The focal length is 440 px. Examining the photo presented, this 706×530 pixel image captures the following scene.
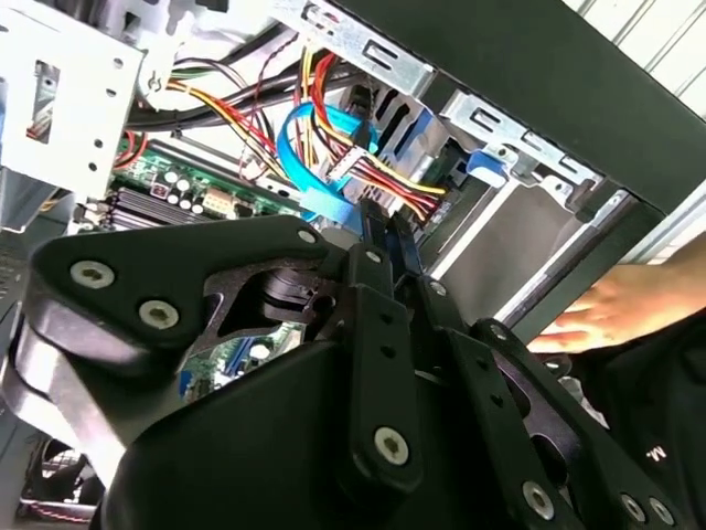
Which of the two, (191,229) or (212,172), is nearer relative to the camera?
(191,229)

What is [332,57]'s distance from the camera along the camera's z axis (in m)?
0.18

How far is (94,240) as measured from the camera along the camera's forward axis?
0.08 m

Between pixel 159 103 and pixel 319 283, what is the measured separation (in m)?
0.20

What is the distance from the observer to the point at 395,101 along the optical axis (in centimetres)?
25.2

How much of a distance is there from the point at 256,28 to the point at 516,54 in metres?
0.20

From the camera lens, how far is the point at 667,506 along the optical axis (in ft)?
0.28

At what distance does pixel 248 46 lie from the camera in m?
0.28

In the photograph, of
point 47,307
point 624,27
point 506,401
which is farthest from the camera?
point 624,27

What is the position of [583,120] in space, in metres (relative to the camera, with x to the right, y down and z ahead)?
(0.086, -0.053, 0.162)

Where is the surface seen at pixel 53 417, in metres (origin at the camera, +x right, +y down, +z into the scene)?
(-0.053, 0.028, 0.077)

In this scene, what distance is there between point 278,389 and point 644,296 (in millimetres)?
479

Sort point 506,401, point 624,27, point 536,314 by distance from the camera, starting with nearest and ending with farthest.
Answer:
point 506,401 < point 536,314 < point 624,27

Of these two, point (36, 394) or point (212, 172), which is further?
point (212, 172)

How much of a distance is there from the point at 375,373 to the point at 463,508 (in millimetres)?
25

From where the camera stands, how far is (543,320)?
22.7cm

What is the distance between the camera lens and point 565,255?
8.25 inches

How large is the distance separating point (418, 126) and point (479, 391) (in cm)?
16.2

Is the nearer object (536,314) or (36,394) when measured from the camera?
(36,394)

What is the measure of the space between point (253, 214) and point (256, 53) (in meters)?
0.12

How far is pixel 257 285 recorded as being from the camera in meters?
0.11

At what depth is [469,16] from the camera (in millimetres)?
135

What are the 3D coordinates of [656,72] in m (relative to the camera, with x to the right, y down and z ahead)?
(0.237, -0.148, 0.335)
